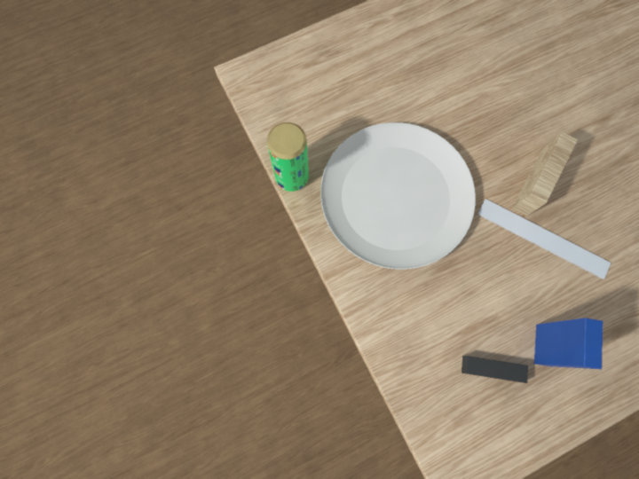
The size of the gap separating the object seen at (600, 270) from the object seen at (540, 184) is 0.8 centimeters.
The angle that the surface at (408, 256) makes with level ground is 26°.
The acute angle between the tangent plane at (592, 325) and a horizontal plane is 0°.
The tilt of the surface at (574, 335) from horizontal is 90°.
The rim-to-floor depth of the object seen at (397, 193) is 2.0 centimeters.
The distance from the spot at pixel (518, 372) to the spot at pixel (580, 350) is 11.0 centimeters.
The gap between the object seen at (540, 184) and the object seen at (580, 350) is 16.7 centimeters.
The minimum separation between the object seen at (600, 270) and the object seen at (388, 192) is 2.2 centimeters.
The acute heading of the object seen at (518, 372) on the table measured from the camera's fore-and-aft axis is 82°.
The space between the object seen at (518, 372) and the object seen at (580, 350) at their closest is 1.8 centimeters.
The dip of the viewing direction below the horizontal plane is 76°.
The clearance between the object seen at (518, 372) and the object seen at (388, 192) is 13.9 centimeters.
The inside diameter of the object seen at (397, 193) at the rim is 23.4 centimeters.
